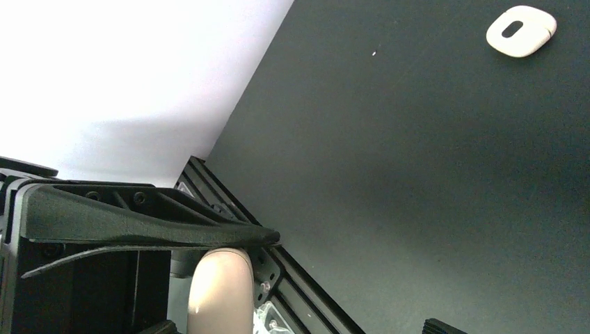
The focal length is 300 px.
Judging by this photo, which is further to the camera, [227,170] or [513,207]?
[227,170]

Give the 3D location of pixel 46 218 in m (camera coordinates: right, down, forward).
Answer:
(-0.094, 0.019, 0.114)

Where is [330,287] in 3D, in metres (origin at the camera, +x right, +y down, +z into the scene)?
(0.047, 0.145, 0.367)

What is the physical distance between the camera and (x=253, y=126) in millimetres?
582

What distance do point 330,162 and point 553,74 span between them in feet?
0.834

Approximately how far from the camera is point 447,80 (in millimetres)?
349

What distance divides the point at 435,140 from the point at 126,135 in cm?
57.0

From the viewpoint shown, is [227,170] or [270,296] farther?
[227,170]

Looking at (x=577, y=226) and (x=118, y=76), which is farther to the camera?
(x=118, y=76)

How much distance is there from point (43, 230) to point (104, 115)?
1.780ft

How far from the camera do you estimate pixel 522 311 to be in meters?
0.244

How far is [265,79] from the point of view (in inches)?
23.85

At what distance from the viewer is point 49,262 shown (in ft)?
0.370

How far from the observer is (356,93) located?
1.426ft

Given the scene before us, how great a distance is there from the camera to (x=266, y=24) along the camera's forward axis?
630mm

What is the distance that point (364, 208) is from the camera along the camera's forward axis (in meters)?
0.369

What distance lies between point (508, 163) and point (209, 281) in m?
0.292

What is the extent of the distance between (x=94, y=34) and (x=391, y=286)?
1.930 ft

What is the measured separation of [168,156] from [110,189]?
0.566 metres

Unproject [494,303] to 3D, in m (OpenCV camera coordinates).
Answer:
(0.175, 0.117, 0.257)

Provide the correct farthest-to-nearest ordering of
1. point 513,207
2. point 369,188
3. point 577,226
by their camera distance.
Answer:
point 369,188
point 513,207
point 577,226

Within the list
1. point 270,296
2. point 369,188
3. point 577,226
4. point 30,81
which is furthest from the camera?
point 30,81

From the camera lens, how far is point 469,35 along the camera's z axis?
13.70 inches
